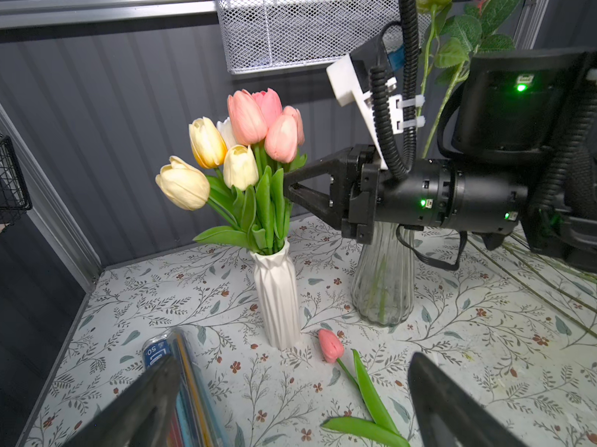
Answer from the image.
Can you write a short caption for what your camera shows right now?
A black robot arm reaches toward a bouquet of pink and pale yellow tulips on a floral-patterned table.
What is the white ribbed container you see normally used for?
It is a vase, normally used for holding and displaying flowers.
Next: the point at [259, 370] or the point at [531, 36], which is closer to the camera?
the point at [259, 370]
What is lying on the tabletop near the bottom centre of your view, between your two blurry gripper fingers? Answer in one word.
Tulip
